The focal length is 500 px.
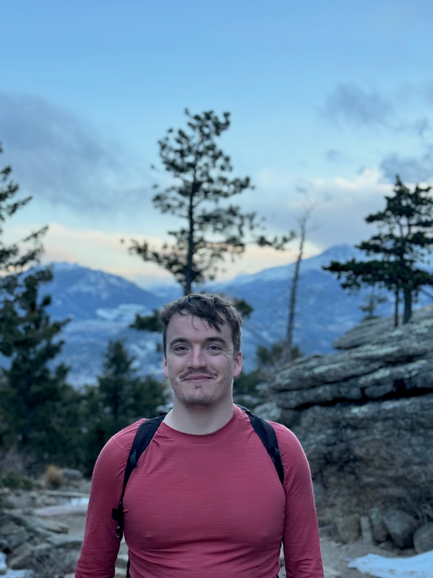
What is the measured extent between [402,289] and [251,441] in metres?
12.5

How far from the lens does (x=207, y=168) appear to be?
23.2 metres

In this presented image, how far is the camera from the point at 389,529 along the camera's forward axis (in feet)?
28.7

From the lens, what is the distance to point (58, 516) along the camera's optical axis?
1306cm

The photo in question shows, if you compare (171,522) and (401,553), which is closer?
(171,522)

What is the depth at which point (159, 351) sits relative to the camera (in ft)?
69.8

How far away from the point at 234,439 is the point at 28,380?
2960 cm

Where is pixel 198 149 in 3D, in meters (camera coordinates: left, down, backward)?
(0.84, -6.40, -23.06)

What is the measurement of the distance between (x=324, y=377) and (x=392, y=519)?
302 centimetres

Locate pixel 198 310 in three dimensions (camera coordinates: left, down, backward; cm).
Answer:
(10, 12, -274)

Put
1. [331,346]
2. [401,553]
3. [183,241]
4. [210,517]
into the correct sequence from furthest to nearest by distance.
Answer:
[183,241], [331,346], [401,553], [210,517]

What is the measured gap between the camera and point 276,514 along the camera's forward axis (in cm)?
255

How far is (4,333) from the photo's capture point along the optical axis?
42.0 ft

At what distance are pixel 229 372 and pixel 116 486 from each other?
82 cm

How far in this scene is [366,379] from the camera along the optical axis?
10.2 m

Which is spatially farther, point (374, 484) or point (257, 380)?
point (257, 380)

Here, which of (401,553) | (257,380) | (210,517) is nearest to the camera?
(210,517)

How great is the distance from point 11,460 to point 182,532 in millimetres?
24270

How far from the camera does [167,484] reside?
2.51 m

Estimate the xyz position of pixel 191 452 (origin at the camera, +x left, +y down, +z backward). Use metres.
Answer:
(0.13, 0.84, -2.58)

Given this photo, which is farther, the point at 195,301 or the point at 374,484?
the point at 374,484

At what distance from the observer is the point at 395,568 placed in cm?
772

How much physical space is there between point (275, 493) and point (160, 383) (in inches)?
1283
